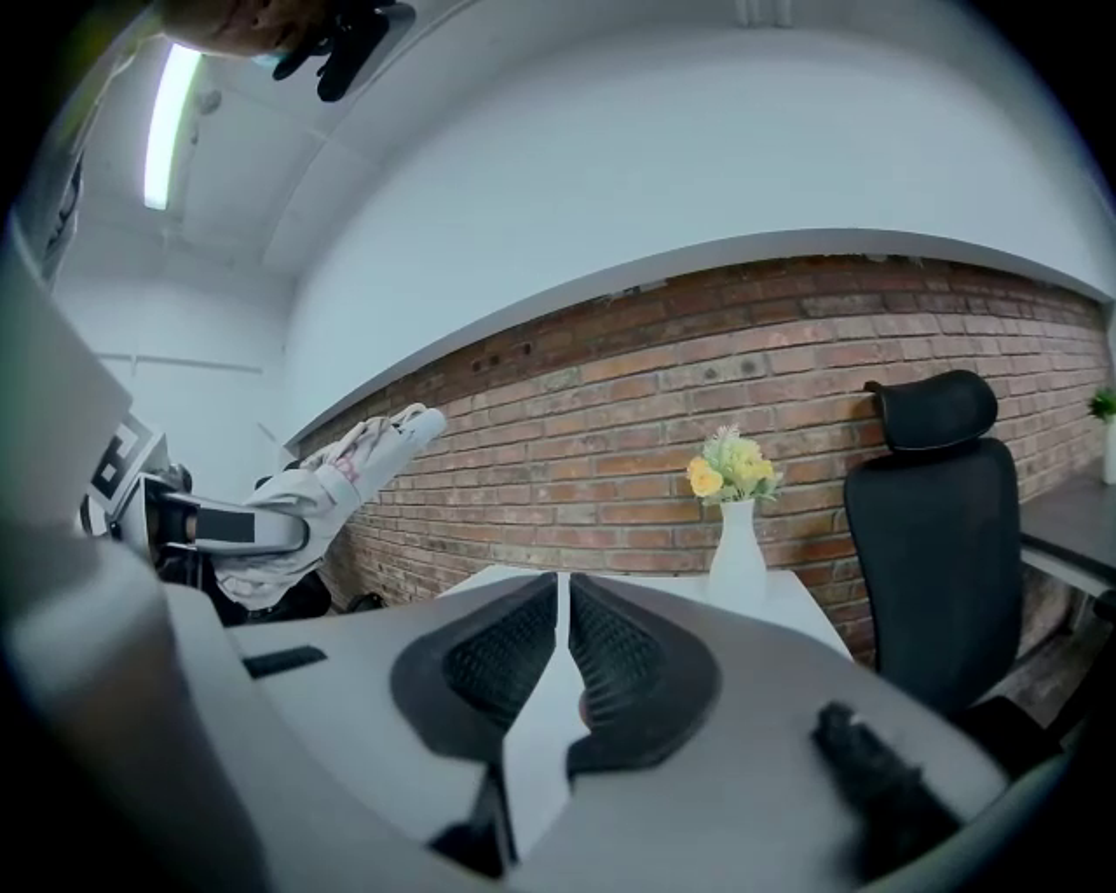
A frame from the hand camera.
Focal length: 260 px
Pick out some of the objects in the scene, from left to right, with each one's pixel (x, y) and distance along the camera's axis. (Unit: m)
yellow flower bouquet: [731, 466], 0.367 m
white vase: [736, 579], 0.367 m

